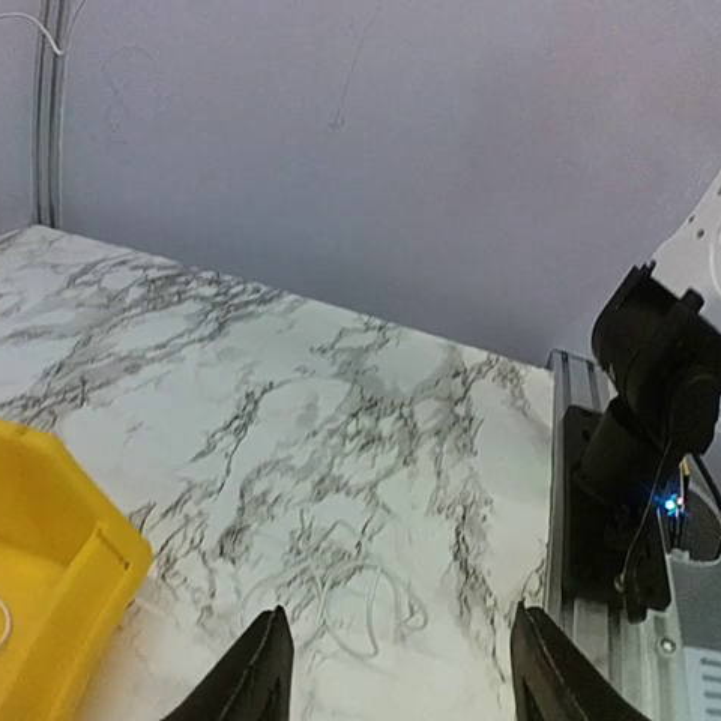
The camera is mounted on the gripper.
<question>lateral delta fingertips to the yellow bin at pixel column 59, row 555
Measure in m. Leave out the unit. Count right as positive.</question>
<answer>-0.158</answer>
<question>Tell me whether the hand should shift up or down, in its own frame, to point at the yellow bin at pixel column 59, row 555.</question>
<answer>down</answer>
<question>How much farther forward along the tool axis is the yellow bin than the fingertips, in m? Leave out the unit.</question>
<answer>0.074</answer>
